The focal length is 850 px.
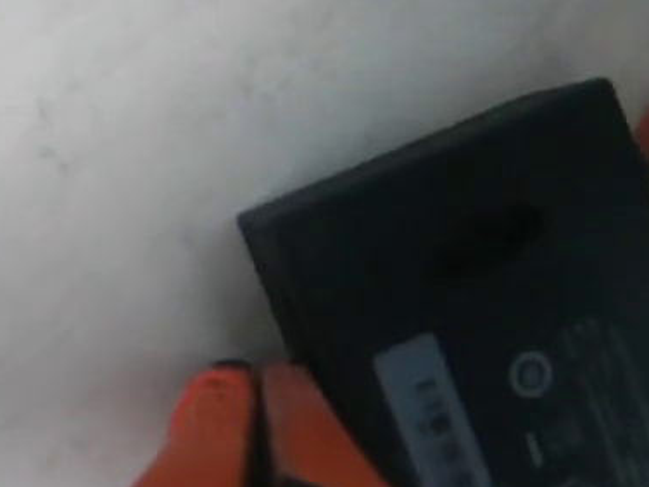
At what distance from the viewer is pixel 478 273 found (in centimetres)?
11.6

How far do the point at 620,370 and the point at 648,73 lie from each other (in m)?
0.06

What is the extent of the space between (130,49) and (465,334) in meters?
0.06

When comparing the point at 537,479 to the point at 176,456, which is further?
the point at 537,479

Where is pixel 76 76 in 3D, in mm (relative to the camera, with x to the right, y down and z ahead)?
(-36, -24, 120)

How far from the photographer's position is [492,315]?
0.384 feet

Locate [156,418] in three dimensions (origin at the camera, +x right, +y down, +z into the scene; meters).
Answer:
(-0.025, 0.026, 0.125)

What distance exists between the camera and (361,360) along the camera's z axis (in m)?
0.11

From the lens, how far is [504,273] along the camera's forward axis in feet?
0.39

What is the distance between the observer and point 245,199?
0.13 metres

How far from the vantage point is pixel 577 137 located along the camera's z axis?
0.397ft

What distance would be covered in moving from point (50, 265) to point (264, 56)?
45 mm

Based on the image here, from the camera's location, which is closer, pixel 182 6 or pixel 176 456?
pixel 176 456

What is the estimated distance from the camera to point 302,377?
11.0 cm

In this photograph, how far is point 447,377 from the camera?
0.12 meters

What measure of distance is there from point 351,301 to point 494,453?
0.03 metres

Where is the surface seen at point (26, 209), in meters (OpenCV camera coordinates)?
(-0.042, -0.005, 0.118)

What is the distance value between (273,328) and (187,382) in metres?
0.01

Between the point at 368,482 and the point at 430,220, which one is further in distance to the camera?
the point at 430,220

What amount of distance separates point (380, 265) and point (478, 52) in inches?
1.88

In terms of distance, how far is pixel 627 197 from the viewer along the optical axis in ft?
0.41
